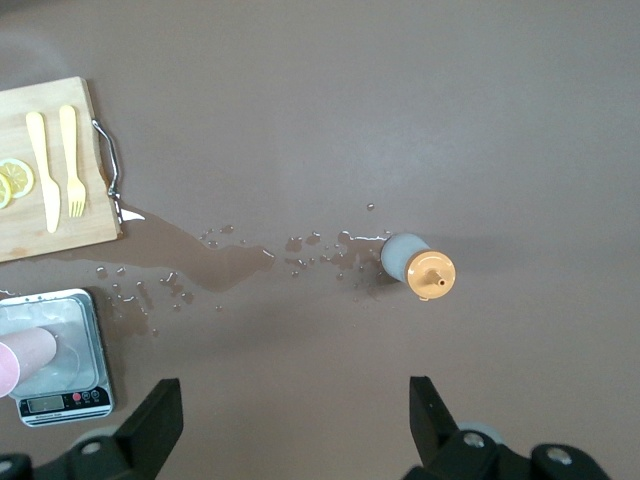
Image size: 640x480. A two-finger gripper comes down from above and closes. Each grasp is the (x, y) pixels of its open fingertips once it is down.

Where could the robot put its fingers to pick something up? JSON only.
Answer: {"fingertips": [[408, 299], [447, 246]]}

